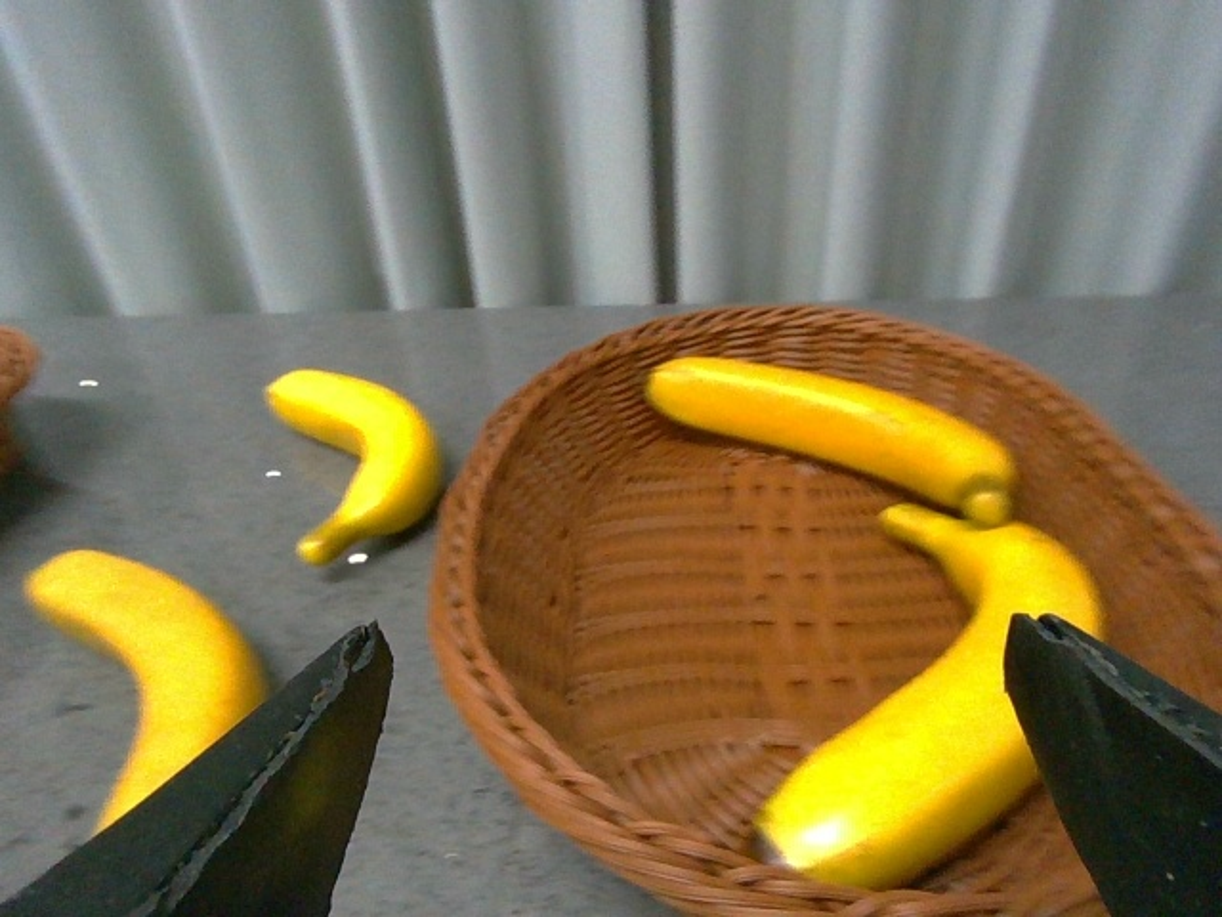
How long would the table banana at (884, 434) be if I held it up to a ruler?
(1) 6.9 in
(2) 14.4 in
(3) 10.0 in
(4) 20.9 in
(1)
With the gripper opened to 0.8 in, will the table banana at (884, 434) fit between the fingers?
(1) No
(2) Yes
(1)
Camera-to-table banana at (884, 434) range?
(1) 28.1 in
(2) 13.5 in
(2)
